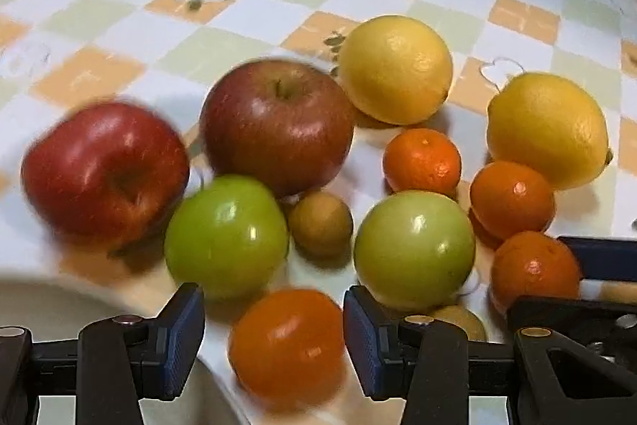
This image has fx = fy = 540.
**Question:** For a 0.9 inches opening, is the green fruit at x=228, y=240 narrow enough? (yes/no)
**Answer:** No

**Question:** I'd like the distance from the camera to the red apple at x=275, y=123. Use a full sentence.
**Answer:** As far as I can tell, the red apple at x=275, y=123 is 8.4 inches from the camera.

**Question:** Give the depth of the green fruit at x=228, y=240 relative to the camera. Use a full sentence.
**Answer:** The distance between the lens and the green fruit at x=228, y=240 is 7.5 inches.

